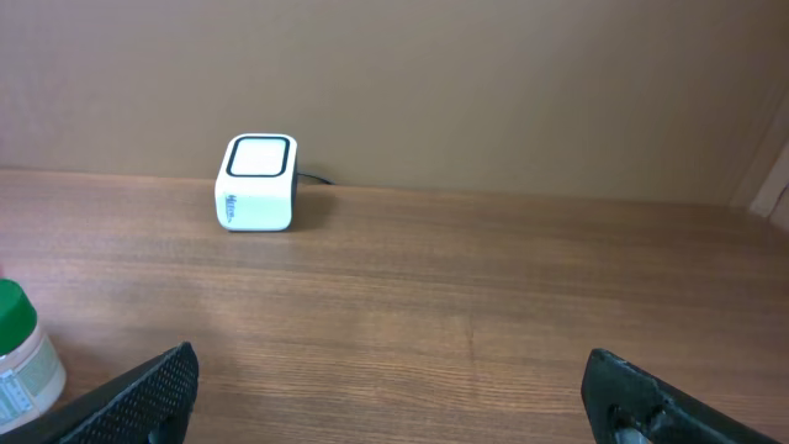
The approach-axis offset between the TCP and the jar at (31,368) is 10.6cm.
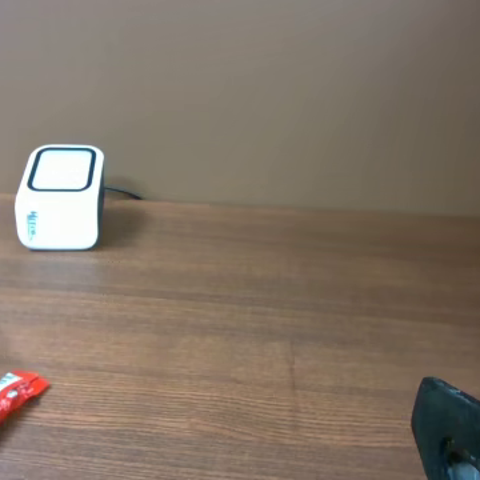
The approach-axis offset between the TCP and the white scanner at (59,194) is 38.1cm.
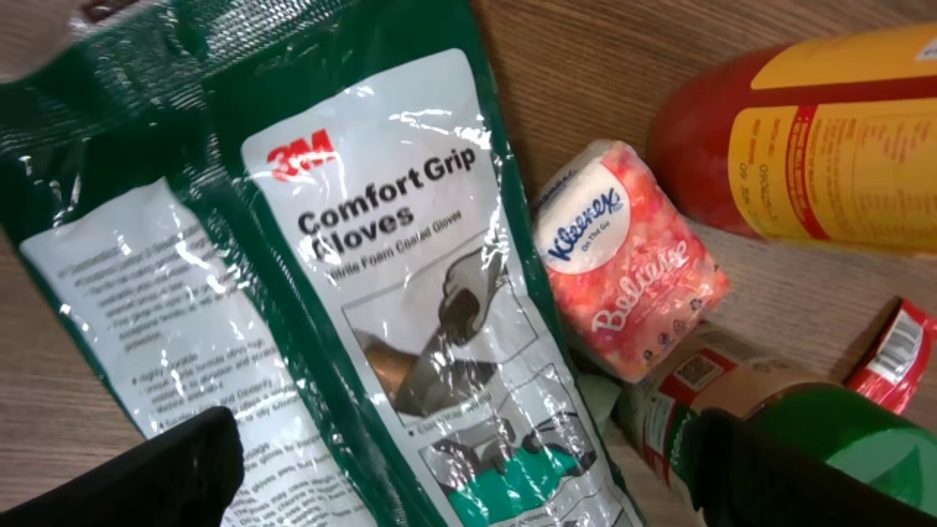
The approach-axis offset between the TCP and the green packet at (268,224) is 4.1cm.
